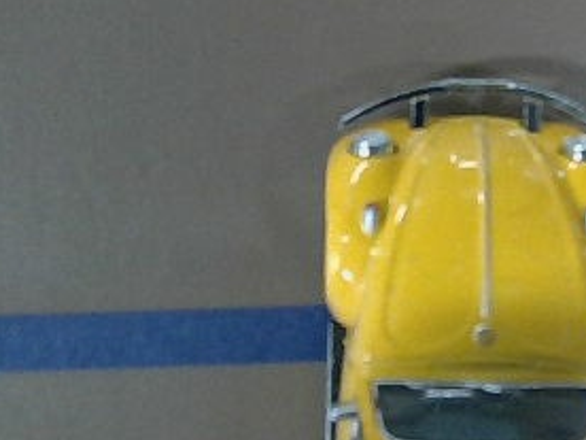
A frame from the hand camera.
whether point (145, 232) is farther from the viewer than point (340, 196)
yes

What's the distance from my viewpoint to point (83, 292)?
7.0 inches

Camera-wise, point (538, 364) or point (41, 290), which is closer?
point (538, 364)

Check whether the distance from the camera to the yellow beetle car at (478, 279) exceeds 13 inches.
no

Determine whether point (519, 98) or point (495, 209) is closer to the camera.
point (495, 209)

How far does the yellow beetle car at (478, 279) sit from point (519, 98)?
1.6 inches

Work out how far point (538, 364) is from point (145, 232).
2.9 inches

